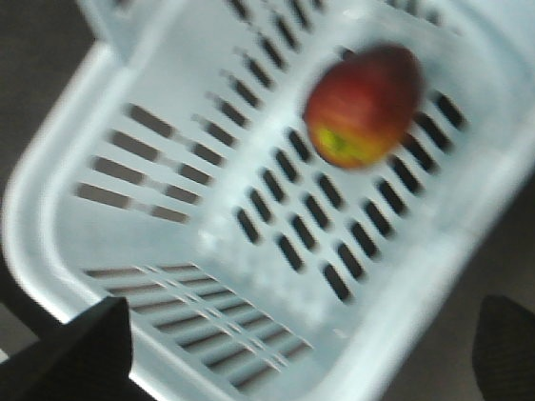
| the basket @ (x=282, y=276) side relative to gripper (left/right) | left |
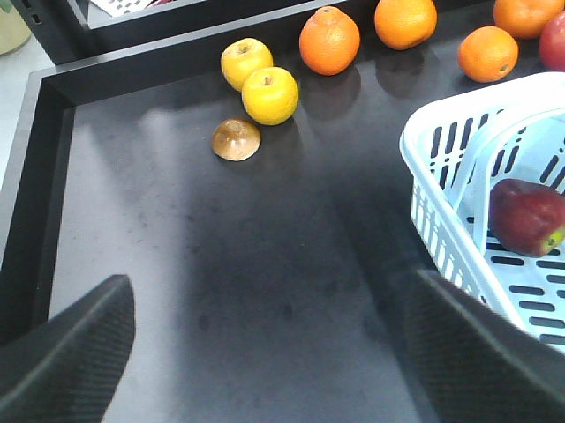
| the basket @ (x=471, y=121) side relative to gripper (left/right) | right |
